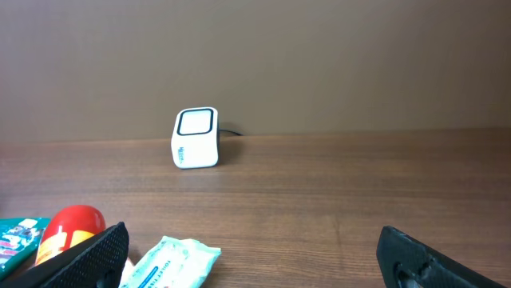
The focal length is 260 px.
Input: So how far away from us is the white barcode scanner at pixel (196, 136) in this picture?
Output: It's roughly 50.8 cm from the lens.
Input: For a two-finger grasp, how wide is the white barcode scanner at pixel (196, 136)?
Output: Something like 9.4 cm.
